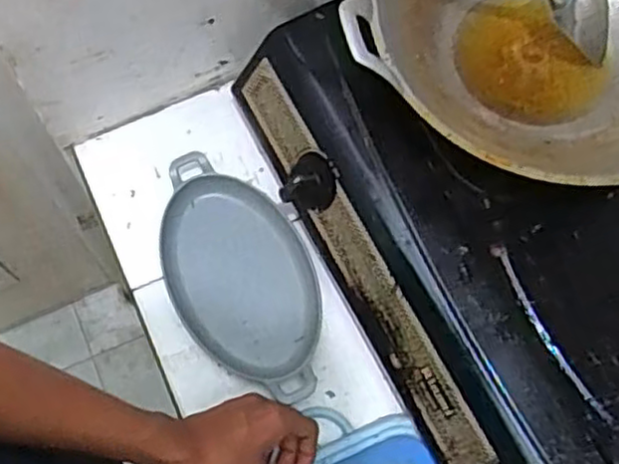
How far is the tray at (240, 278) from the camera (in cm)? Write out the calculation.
Edge pixels: (180, 156), (302, 400)
Real size: about 26.6 cm
Apparent size = sqrt((302 - 180)^2 + (400 - 156)^2) = 273 px
Focal length: about 710 px
Depth = focal length * real size / apparent size = 710 * 26.6 / 273 = 69.2 cm
